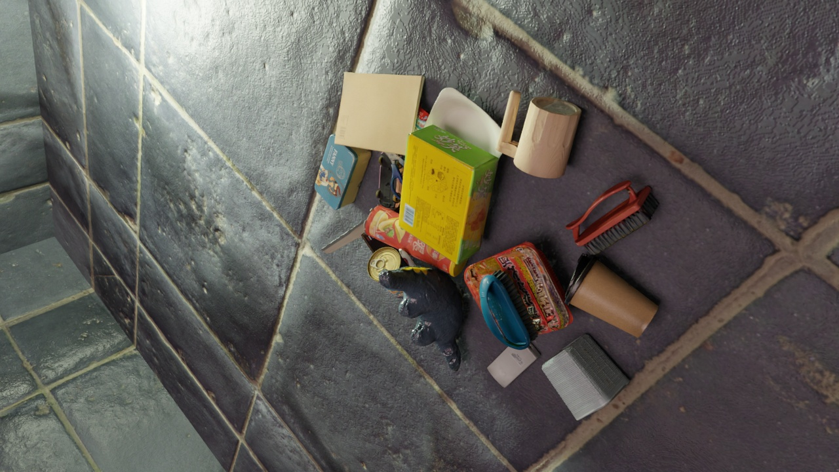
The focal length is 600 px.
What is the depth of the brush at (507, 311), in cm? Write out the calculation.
Opposite edges: (488, 274), (518, 349)
Actual size across the view ~ 13.9 cm
Apparent size = sqrt((518 - 488)**2 + (349 - 274)**2) = 81 px
Depth = focal length * actual size / apparent size = 600 * 13.9 / 81 = 103.0 cm
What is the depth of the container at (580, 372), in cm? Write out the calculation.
Opposite edges: (563, 349), (607, 404)
Actual size across the view ~ 12.4 cm
Apparent size = sqrt((607 - 563)**2 + (404 - 349)**2) = 70 px
Depth = focal length * actual size / apparent size = 600 * 12.4 / 70 = 106.3 cm
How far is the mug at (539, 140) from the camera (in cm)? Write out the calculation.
Opposite edges: (552, 97), (532, 175)
Actual size across the view ~ 12.8 cm
Apparent size = sqrt((552 - 532)**2 + (175 - 97)**2) = 81 px
Depth = focal length * actual size / apparent size = 600 * 12.8 / 81 = 94.8 cm
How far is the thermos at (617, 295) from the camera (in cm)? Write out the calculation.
Opposite edges: (572, 275), (655, 315)
Actual size across the view ~ 14.8 cm
Apparent size = sqrt((655 - 572)**2 + (315 - 275)**2) = 92 px
Depth = focal length * actual size / apparent size = 600 * 14.8 / 92 = 96.5 cm
